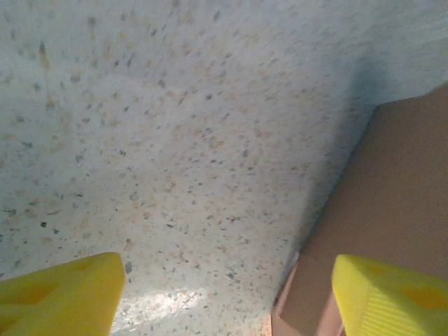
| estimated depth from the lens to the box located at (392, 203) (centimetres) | 16.0 |
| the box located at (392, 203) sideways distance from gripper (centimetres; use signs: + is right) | +9.7 |
